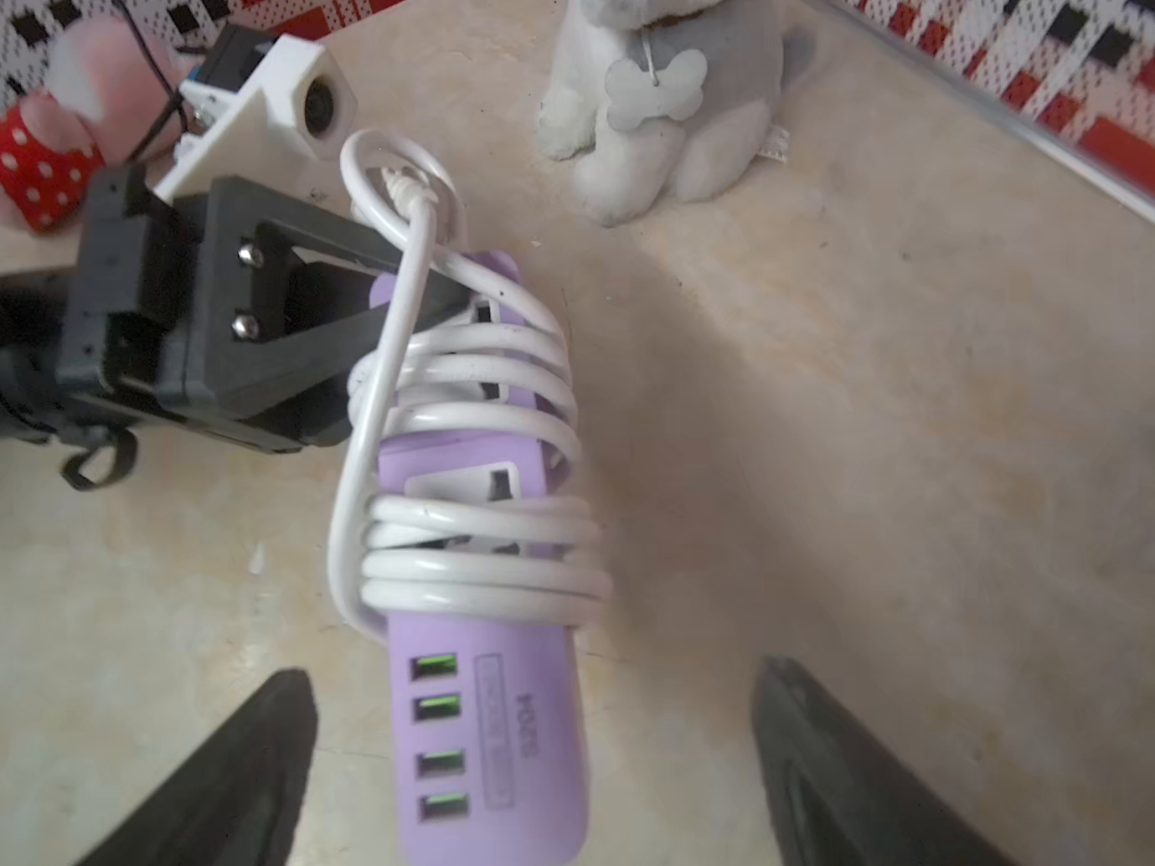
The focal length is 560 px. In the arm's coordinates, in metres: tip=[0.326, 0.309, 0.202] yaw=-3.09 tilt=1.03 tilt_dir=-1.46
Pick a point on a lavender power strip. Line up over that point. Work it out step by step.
Lavender power strip: pixel (481, 677)
Where the gripper would land: (551, 733)
Error right in the image ~ -0.016 m
Error up in the image ~ 0.011 m
Image right, in the arm's axes = (cos(yaw), sin(yaw)) = (cos(-3.09), sin(-3.09)) = (-0.999, -0.052)
Image up, in the arm's axes = (-sin(yaw), cos(yaw)) = (0.052, -0.999)
Move = error right * image right + error up * image up = -0.016 * (-0.999, -0.052) + 0.011 * (0.052, -0.999) = (0.017, -0.010) m
Target = tip + move = (0.326, 0.309) + (0.017, -0.010) = (0.343, 0.299) m
Distance to move = sqrt(0.017**2 + (-0.010)**2) = 0.01972 m
Lined up to begin with (within 0.02 m)? 0.01972 < 0.02, so yes
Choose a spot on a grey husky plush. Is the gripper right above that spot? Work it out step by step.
Grey husky plush: pixel (670, 66)
Where the gripper would land: (551, 733)
Error right in the image ~ 0.065 m
Error up in the image ~ 0.286 m
Image right, in the arm's axes = (cos(yaw), sin(yaw)) = (cos(-3.09), sin(-3.09)) = (-0.999, -0.052)
Image up, in the arm's axes = (-sin(yaw), cos(yaw)) = (0.052, -0.999)
Move = error right * image right + error up * image up = 0.065 * (-0.999, -0.052) + 0.286 * (0.052, -0.999) = (-0.050, -0.289) m
Target = tip + move = (0.326, 0.309) + (-0.050, -0.289) = (0.276, 0.020) m
Distance to move = sqrt((-0.050)**2 + (-0.289)**2) = 0.293 m
Lined up (within 0.02 m)? 0.293 >= 0.02, so no
